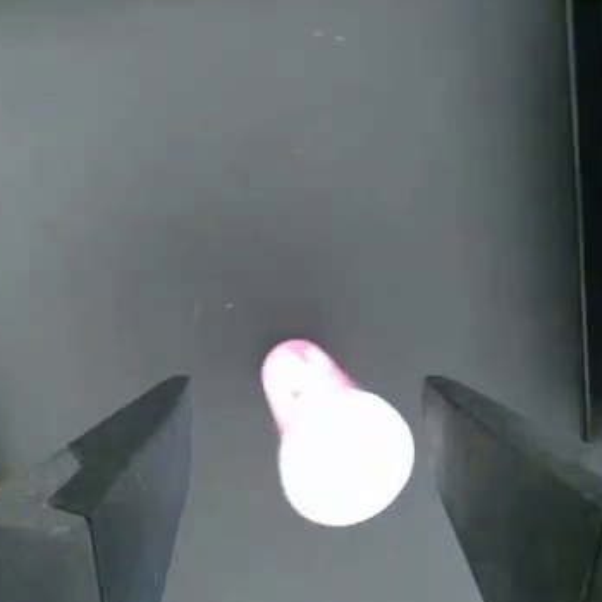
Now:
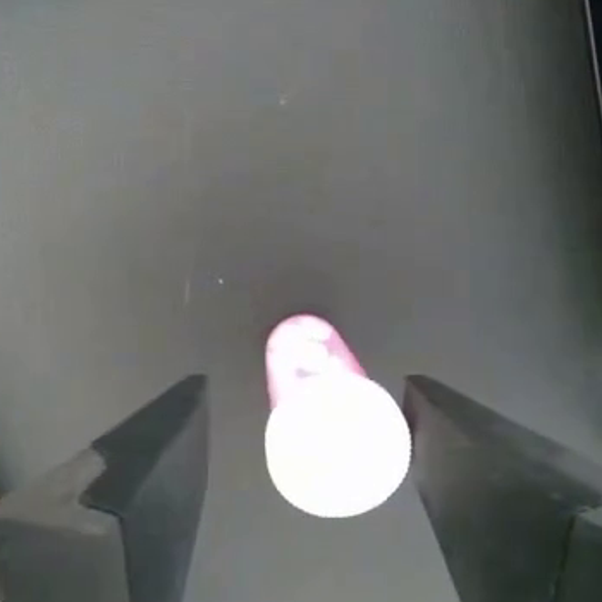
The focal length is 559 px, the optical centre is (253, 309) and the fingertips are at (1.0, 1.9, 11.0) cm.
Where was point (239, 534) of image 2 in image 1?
[234, 536]
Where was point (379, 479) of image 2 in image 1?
[380, 487]
